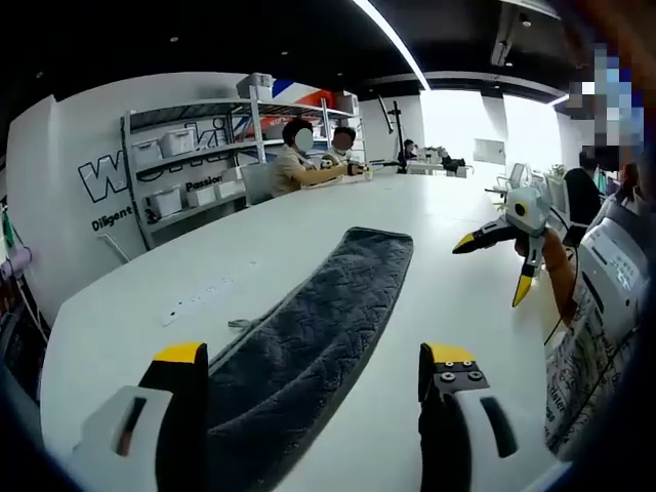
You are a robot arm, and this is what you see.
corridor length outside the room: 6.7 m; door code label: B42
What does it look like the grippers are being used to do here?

They seem to be used for handling or folding a piece of cloth laid out on the table.

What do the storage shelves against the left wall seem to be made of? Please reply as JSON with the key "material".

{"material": "metal"}

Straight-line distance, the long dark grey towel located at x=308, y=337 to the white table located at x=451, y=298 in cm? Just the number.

22.8

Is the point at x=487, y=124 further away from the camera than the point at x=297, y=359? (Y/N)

Y.

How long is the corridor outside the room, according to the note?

The corridor outside the room is 6.7 m long.

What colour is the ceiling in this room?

The ceiling is black.

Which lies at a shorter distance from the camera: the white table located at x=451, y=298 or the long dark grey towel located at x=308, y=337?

long dark grey towel

